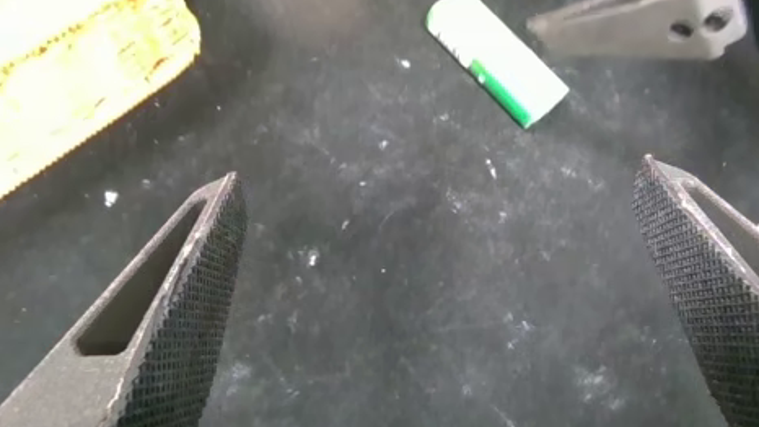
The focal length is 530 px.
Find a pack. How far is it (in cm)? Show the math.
Location: (497, 57)
Edge pixels: (473, 75), (515, 34)
Span in pixels = √((515 − 473)² + (75 − 34)²) = 59 px
Actual span ≈ 3.2 cm
Distance from the camera = focal length × actual span / span in pixels = 530 × 3.2 / 59 = 28.7 cm
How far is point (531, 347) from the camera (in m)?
0.235
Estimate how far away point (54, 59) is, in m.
0.197
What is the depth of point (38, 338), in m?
0.203
